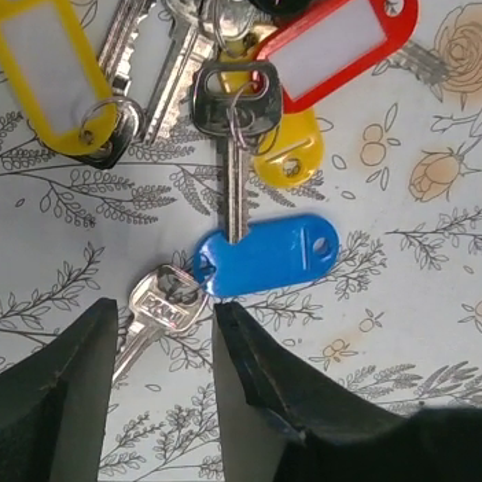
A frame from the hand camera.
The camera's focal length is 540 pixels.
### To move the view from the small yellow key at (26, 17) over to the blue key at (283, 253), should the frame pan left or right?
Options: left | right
right

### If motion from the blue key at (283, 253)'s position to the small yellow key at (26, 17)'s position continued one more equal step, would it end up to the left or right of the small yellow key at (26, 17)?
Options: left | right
left

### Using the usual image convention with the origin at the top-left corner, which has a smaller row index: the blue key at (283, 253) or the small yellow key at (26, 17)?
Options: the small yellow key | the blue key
the small yellow key

